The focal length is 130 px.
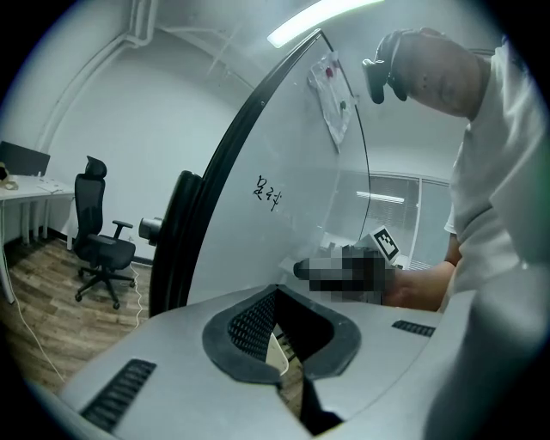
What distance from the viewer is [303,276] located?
188 mm

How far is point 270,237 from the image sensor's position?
0.625 feet

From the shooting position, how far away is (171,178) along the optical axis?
1.436 m

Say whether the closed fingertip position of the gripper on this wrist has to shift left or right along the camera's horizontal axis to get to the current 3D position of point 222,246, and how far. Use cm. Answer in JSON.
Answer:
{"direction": "left", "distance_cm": 6.7}

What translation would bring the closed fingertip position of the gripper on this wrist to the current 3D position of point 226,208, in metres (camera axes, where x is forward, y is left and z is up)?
(0.020, 0.059, 0.066)

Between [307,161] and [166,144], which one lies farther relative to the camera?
[166,144]

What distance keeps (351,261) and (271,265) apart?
0.415 ft

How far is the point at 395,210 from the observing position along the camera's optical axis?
1343 millimetres

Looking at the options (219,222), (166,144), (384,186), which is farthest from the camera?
(384,186)

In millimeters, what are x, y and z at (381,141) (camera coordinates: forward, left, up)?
(1565, -1710, 1287)

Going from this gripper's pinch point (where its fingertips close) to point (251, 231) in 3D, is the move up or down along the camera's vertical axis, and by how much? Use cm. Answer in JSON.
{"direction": "up", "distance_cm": 3.9}

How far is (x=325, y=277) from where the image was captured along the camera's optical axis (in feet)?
0.593

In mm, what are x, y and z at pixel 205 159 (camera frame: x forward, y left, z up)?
(1704, 1043, 917)

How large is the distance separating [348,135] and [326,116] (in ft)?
0.571

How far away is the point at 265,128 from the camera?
13.8 cm

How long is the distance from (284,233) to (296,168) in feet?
0.356

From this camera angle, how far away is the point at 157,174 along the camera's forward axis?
1.300m

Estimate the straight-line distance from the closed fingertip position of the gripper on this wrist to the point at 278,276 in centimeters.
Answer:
13.3

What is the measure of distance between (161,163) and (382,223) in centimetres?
302.9

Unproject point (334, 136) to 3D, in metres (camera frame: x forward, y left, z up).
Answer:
(0.271, -0.146, 0.208)

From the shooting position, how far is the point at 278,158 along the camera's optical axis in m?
0.166

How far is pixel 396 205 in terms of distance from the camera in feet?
4.400

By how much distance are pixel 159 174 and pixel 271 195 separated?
1.987 m

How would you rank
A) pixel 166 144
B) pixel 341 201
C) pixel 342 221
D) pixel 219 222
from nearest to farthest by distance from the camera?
pixel 219 222 → pixel 341 201 → pixel 342 221 → pixel 166 144

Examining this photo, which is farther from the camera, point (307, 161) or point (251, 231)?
point (307, 161)

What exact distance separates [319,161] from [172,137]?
208.6 cm

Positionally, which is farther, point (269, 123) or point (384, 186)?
point (384, 186)
